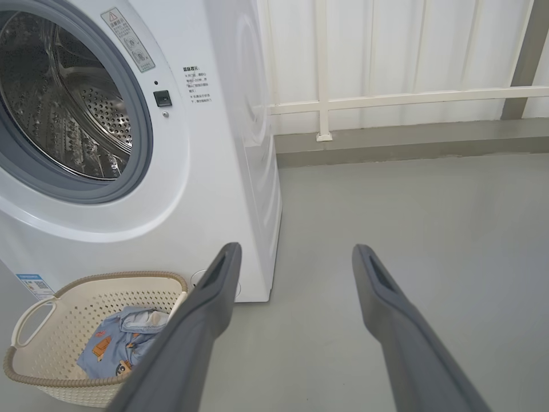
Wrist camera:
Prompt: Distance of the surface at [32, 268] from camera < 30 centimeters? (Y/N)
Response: N.

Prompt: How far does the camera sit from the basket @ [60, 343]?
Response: 53.2 centimeters.

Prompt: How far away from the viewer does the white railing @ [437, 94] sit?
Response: 102.4 centimeters.

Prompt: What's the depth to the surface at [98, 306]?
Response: 59.4 centimeters.

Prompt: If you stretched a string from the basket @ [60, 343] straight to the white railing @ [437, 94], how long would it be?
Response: 132.8 centimeters.

